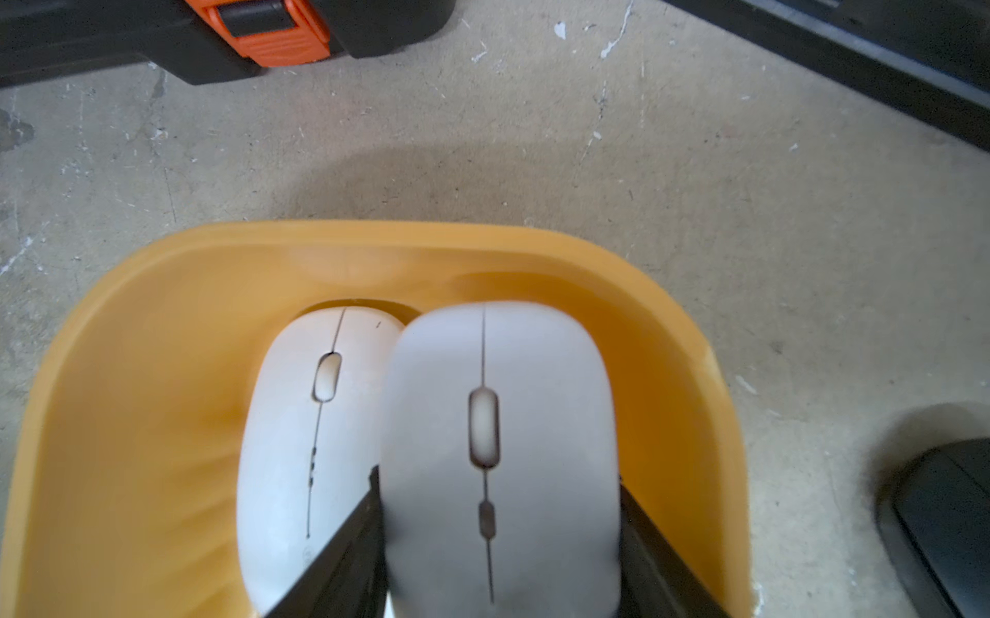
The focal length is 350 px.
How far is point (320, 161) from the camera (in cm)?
15.4
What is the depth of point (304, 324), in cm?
12.6
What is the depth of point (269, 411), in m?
0.116
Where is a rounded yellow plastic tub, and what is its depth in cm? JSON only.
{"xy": [118, 537], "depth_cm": 9.7}
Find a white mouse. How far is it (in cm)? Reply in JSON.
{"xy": [500, 466], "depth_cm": 7.3}
